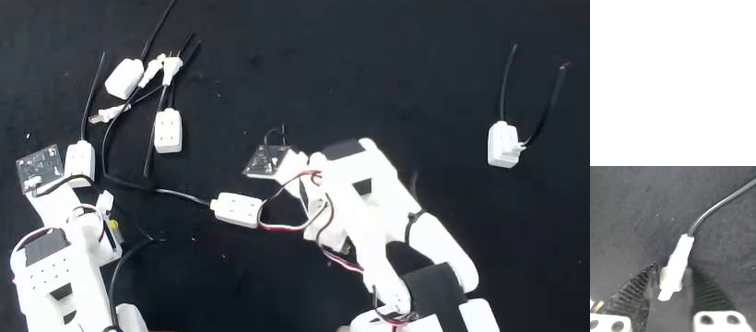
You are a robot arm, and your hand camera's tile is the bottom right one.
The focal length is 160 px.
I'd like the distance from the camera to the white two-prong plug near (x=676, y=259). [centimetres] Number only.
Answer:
11.2
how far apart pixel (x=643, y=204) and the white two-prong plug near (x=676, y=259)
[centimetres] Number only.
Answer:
4.4
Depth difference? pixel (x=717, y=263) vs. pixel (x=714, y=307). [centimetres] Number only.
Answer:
3.4
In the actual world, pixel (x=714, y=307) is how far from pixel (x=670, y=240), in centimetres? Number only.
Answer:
5.3
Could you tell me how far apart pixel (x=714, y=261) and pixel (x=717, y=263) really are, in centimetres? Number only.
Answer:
0.3
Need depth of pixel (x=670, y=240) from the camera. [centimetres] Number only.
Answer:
11.4
